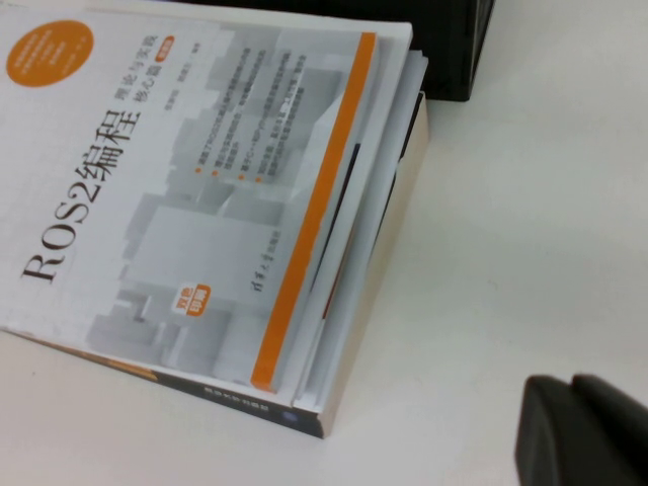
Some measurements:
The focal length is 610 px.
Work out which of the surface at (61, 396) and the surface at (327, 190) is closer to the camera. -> Should be the surface at (327, 190).
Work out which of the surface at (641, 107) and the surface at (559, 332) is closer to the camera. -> Should be the surface at (559, 332).
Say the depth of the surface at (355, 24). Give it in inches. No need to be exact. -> About 14 inches from the camera.
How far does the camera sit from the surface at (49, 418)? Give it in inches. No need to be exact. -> Depth: 13 inches.
